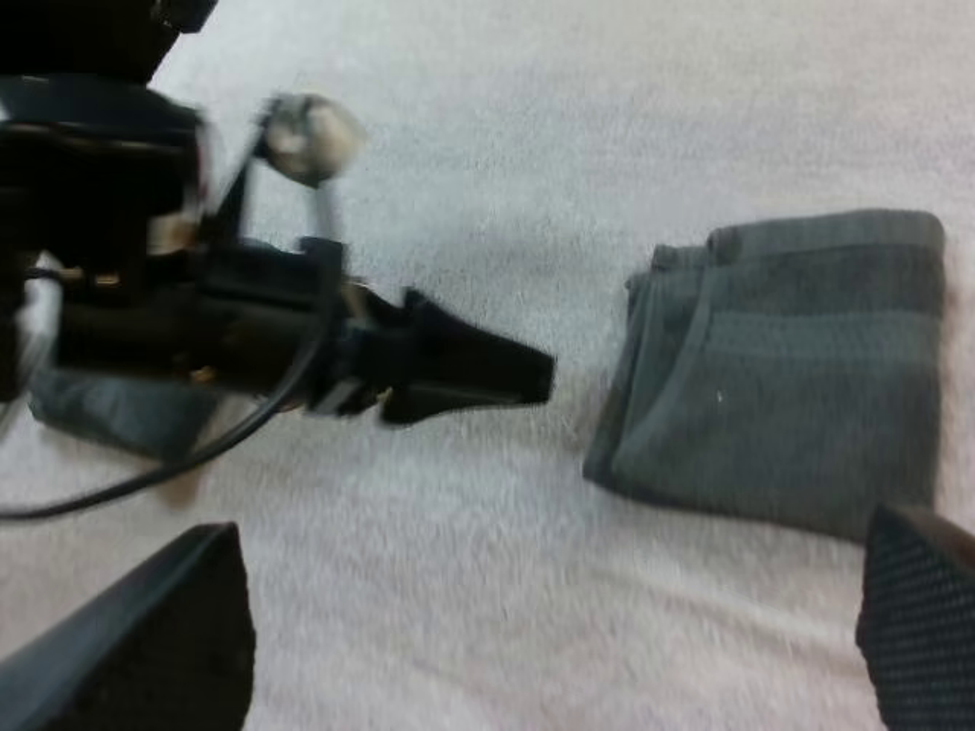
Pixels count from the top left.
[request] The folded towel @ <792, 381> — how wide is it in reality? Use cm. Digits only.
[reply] 15.9
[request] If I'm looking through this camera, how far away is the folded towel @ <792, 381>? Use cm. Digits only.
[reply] 46.8
